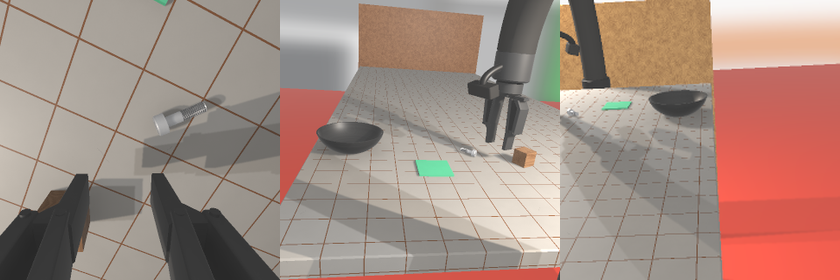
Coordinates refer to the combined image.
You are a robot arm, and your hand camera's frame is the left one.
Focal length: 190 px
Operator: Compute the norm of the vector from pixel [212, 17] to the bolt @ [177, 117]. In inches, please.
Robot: roughly 2.7 in
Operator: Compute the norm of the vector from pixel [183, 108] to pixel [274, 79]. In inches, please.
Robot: roughly 2.6 in
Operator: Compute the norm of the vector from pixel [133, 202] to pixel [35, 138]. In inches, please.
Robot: roughly 3.8 in
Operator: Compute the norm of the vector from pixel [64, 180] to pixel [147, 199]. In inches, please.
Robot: roughly 2.9 in
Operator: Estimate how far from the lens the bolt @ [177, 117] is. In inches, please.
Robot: roughly 5.2 in
